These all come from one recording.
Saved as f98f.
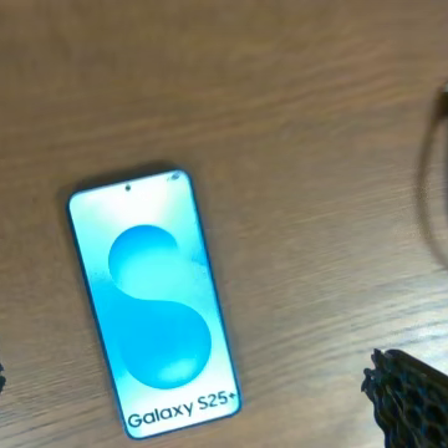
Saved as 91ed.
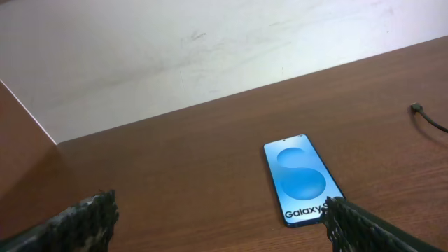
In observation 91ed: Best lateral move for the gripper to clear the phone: left.
